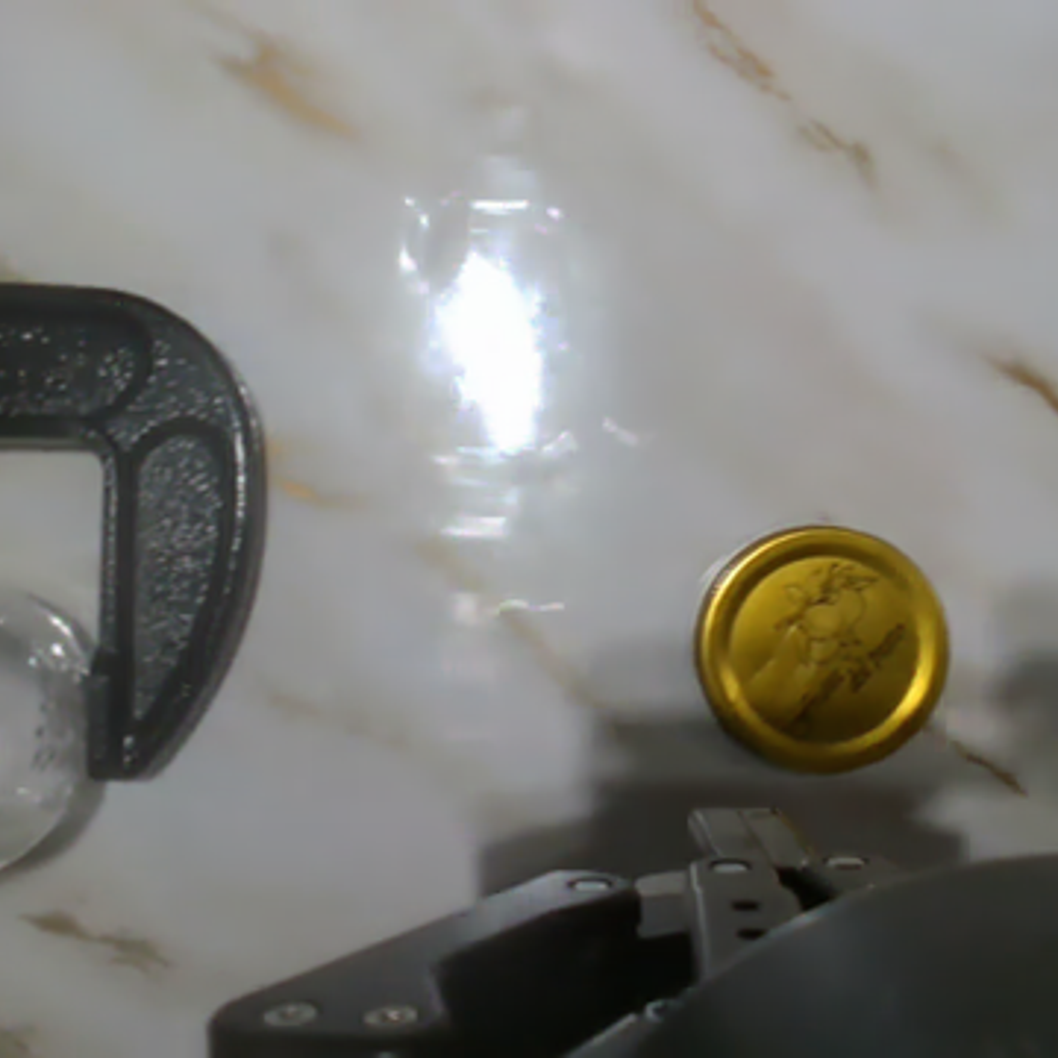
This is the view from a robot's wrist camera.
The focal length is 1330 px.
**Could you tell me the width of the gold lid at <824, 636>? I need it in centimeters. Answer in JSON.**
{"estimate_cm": 7.0}

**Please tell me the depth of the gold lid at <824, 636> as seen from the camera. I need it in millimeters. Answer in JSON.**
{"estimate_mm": 376}

